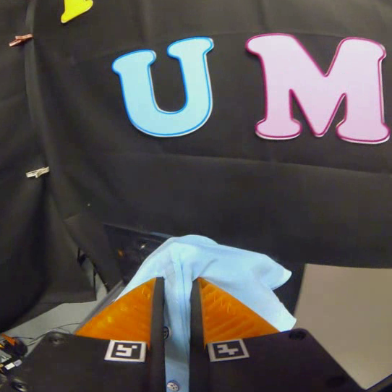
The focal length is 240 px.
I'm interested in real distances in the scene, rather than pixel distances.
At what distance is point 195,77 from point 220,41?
12.9cm

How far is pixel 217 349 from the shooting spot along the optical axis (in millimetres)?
67

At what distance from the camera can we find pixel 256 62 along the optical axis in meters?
0.466

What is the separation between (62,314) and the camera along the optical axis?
46.02 inches

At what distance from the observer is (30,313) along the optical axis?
1068mm

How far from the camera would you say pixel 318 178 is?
22.06 inches

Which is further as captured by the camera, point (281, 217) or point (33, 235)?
point (33, 235)

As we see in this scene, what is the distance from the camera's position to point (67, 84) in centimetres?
68.5

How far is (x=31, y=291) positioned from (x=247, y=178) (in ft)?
4.273

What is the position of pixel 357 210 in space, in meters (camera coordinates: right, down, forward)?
(0.451, 0.053, 0.549)

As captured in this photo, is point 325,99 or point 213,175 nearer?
point 325,99

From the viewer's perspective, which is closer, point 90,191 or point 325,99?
point 325,99

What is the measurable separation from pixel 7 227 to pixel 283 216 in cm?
109.6

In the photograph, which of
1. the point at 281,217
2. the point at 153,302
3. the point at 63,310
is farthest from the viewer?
the point at 63,310

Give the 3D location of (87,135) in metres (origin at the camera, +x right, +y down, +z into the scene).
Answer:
(-0.392, -0.248, 0.767)

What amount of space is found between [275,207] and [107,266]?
0.960m

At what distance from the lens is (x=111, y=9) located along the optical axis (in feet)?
1.568

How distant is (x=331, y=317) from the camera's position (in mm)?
217

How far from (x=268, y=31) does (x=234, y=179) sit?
0.465 meters

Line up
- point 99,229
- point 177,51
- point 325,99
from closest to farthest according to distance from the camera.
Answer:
point 325,99 → point 177,51 → point 99,229

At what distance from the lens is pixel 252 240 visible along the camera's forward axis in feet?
2.408

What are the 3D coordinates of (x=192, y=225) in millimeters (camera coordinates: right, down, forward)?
(-10, 114, 794)

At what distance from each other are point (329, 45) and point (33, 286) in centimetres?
168.3
